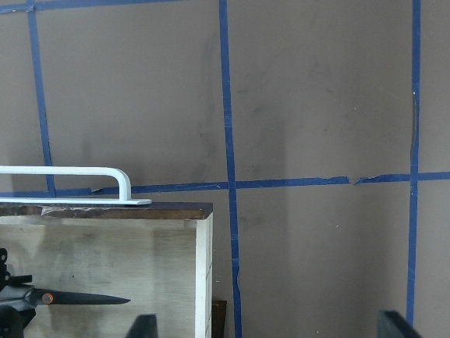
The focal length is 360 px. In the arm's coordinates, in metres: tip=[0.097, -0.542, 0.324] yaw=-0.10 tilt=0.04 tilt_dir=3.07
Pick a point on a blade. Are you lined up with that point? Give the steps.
Blade: at (41, 296)
Where the gripper would land: (257, 208)
Error right in the picture ~ -0.223 m
Error up in the picture ~ -0.069 m
Picture right, in the arm's axes = (cos(yaw), sin(yaw)) = (cos(-0.10), sin(-0.10)) = (0.995, -0.100)
Picture up, in the arm's axes = (-sin(yaw), cos(yaw)) = (0.100, 0.995)
Move = error right * picture right + error up * picture up = -0.223 * (0.995, -0.100) + (-0.069) * (0.100, 0.995) = (-0.229, -0.046) m
Target = tip + move = (0.097, -0.542) + (-0.229, -0.046) = (-0.132, -0.588) m
Length of the move = sqrt((-0.229)**2 + (-0.046)**2) = 0.234 m
Lined up (within 0.02 m)? 0.234 >= 0.02, so no
